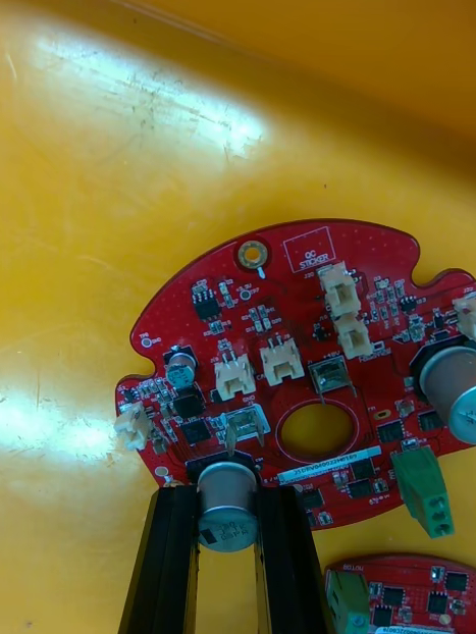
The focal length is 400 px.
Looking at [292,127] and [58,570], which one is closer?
[292,127]

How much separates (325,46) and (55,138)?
0.07m

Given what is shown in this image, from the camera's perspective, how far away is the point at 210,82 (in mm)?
88

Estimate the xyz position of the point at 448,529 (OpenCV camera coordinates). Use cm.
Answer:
(5.2, 5.2, 9.9)

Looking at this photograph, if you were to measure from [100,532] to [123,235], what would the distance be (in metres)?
0.09

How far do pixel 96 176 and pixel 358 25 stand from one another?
2.65 inches

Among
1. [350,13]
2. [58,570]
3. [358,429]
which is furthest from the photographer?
[58,570]

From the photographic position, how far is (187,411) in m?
0.10

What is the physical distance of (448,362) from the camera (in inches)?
3.63

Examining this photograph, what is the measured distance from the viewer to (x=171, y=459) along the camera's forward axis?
0.11 metres

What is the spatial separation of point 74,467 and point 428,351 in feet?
0.34

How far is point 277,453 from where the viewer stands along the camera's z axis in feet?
0.35

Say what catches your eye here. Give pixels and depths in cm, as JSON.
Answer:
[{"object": "round red circuit board", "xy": [300, 330], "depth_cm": 9.7}, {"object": "silver cylinder", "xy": [226, 499], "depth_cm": 9.6}]

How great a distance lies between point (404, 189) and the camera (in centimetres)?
9.3

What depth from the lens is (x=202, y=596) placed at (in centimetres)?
13.1

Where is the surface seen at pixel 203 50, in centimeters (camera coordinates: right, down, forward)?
(-0.8, -5.9, 8.6)

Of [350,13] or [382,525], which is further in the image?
[382,525]

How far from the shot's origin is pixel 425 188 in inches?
3.65
